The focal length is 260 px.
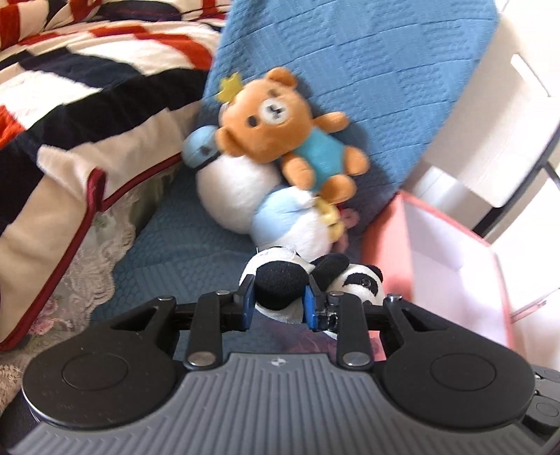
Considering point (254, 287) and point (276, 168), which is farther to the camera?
point (276, 168)

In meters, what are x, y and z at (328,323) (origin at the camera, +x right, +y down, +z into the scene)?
(0.019, 0.040, 0.103)

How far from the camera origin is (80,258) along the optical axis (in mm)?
223

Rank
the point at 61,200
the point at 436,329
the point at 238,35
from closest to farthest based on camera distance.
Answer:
the point at 436,329, the point at 61,200, the point at 238,35

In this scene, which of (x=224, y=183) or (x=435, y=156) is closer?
(x=224, y=183)

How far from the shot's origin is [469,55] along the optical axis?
246 millimetres

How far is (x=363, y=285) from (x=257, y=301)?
6.3cm

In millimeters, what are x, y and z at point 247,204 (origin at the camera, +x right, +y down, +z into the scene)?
(-46, -29, 342)

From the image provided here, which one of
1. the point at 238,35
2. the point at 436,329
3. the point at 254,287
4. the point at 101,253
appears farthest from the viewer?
the point at 238,35

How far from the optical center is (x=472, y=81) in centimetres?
31.0

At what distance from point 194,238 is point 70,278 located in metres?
0.202

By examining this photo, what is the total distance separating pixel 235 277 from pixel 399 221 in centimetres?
27.3

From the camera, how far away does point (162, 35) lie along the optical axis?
407 mm

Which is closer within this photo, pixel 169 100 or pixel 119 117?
pixel 119 117

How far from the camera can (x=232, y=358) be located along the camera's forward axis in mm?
62

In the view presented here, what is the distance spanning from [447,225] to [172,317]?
1.801 ft

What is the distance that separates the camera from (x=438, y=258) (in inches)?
21.02

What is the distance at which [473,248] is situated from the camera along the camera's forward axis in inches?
19.24

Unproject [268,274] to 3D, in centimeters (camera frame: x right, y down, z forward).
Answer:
(-0.8, 2.6, 13.9)

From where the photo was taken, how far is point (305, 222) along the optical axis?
1.111 ft

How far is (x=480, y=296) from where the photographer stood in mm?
452

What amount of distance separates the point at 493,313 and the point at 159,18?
109.6 centimetres

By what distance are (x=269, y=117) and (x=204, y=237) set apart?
0.671ft
